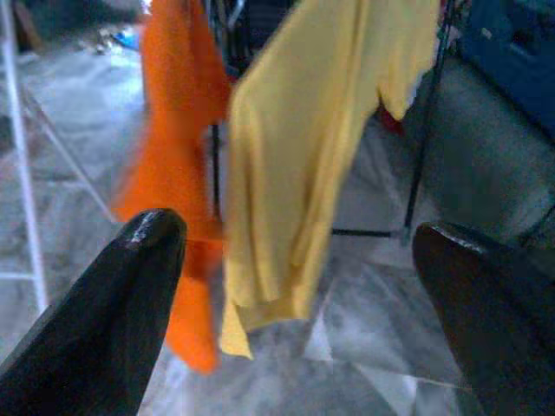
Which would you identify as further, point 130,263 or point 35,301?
point 35,301

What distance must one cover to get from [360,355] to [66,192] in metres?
1.010

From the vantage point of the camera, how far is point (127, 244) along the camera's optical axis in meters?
0.073

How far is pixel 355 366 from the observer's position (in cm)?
78.8

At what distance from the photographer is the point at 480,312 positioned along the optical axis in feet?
0.233

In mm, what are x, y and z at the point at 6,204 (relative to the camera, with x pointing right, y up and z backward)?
(-852, 6, -1092)

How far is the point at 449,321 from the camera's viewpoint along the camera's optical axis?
0.083 m

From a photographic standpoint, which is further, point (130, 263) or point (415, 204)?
point (415, 204)

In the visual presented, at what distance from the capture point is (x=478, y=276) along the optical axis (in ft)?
0.237

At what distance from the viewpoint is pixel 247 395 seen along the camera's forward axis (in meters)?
0.740

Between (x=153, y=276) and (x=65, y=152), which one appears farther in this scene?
(x=65, y=152)

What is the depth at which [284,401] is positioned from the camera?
28.91 inches

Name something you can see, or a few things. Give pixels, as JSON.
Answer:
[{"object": "orange garment", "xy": [178, 165]}, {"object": "yellow shirt", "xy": [322, 147]}]

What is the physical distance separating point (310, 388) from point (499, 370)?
0.774m

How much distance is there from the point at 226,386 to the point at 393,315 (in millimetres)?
427

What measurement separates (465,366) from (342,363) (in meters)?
0.787

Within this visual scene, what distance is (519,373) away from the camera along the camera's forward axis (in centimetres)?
6.3

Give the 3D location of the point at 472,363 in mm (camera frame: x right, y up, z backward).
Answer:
(41, -34, -76)
